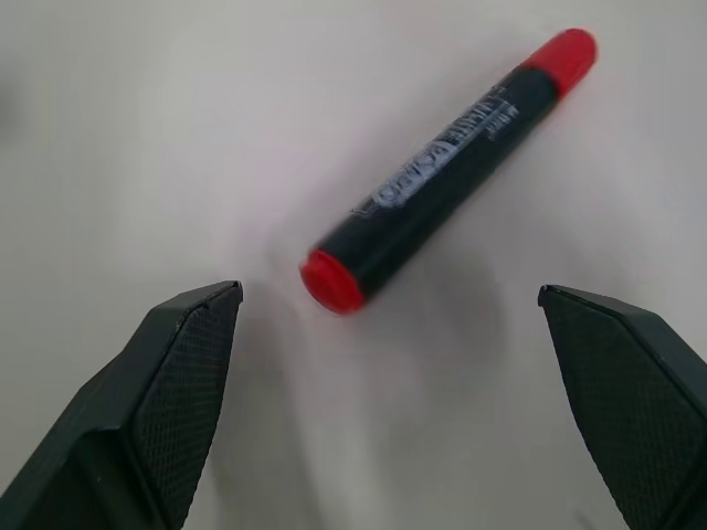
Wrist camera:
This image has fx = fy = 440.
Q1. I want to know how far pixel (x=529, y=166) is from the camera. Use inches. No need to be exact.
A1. 5 inches

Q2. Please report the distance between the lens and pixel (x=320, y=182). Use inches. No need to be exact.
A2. 5 inches

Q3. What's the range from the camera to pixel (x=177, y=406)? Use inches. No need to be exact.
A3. 3 inches

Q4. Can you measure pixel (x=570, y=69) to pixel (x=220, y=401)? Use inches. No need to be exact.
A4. 5 inches

